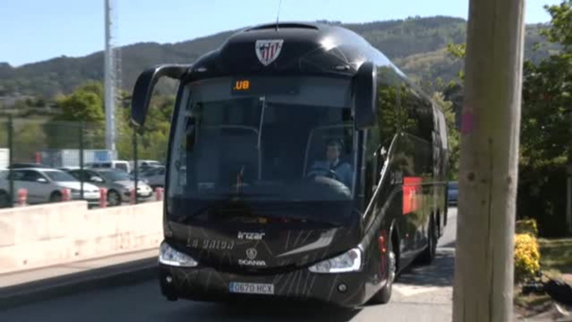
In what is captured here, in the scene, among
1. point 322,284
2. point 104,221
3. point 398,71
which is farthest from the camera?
point 104,221

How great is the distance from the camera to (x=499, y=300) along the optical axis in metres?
3.65

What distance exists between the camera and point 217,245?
324 inches

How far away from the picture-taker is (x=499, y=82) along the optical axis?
3518mm

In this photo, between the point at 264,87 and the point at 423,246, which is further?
the point at 423,246

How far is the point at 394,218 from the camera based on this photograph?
10.0 metres

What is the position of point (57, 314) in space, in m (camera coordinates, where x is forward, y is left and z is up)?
(9.61, 2.89, -1.94)

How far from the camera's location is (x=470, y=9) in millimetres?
3639

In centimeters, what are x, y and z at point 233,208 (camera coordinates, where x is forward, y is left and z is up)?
(827, 57, -52)

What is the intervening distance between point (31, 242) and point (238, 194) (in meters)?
6.13

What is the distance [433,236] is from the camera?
51.1 feet

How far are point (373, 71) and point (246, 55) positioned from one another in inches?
59.8

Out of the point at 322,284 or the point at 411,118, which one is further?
the point at 411,118

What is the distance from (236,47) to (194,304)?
11.9ft

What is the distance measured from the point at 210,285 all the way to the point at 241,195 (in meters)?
1.04

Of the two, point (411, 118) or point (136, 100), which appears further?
point (411, 118)

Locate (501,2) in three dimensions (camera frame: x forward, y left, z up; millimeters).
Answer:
(3520, -1000, 737)

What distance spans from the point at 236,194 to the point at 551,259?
8.96m

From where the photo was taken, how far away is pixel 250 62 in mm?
8695

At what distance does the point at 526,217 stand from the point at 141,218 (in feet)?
42.1

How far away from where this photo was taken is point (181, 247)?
8.43m

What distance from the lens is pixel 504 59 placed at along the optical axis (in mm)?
3514

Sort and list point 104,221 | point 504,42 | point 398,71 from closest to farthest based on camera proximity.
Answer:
point 504,42, point 398,71, point 104,221
